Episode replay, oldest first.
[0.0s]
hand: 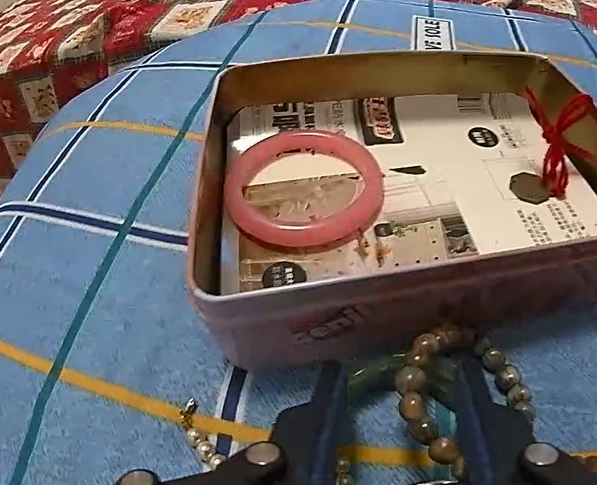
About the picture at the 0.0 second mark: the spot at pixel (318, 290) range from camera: 0.124 m.
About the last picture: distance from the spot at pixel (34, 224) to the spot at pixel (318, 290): 0.180 m.
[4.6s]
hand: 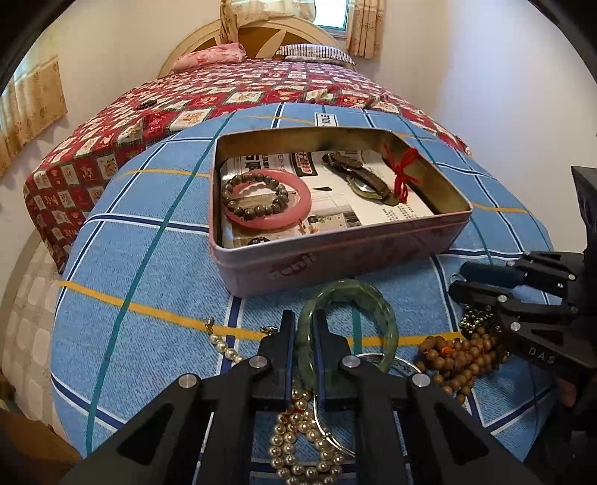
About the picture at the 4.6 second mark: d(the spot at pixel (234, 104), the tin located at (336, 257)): 0.462 m.
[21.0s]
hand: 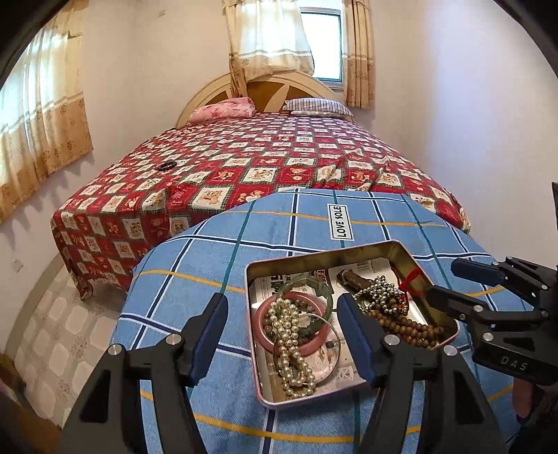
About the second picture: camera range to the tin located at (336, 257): 0.135 m.
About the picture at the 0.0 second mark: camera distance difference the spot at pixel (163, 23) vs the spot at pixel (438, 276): 0.327 m.
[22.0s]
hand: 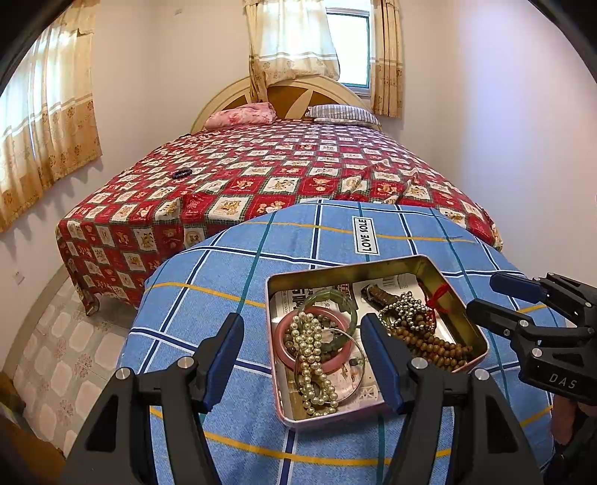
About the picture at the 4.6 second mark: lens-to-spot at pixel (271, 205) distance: 0.180 m.
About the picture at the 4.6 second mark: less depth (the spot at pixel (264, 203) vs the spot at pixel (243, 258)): The spot at pixel (243, 258).
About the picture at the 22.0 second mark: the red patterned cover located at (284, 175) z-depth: 0.577 m.
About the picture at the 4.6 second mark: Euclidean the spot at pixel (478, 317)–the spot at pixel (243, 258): 0.168 m.
